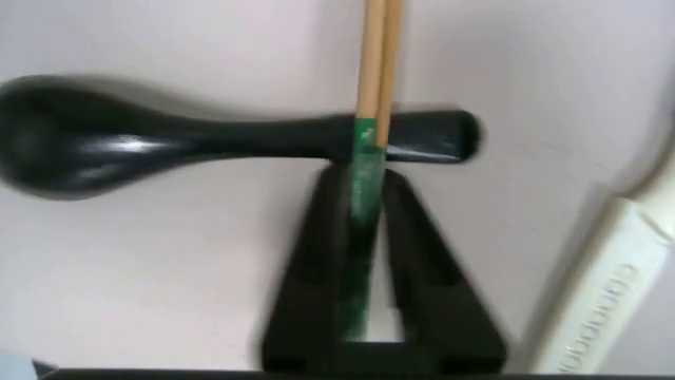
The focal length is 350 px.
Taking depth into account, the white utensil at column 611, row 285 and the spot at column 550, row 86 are 2.9 inches apart.
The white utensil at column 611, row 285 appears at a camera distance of 4.7 inches.
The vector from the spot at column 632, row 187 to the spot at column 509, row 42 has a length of 2.6 inches.
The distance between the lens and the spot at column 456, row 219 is 4.6 inches.
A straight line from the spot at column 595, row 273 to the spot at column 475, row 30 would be 3.6 inches long.
